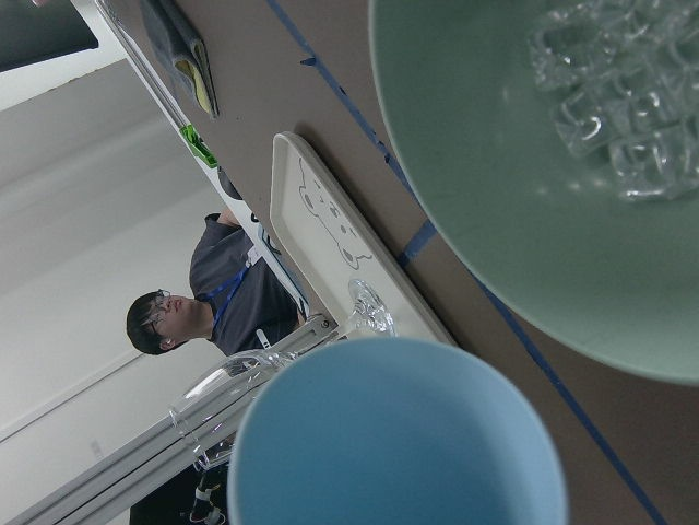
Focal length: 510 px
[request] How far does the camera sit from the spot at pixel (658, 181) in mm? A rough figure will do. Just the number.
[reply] 160
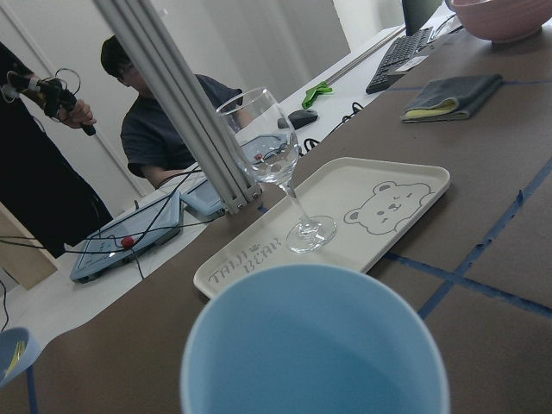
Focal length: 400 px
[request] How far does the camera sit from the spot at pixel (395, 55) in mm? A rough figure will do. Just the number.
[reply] 1256
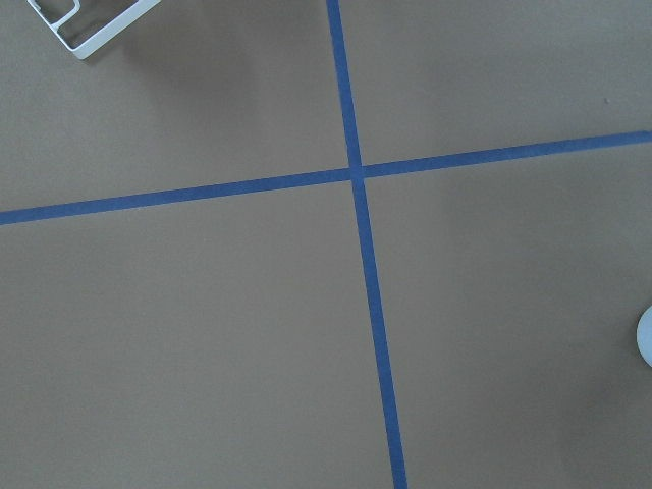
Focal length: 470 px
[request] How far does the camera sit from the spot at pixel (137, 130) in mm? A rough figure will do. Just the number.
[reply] 372
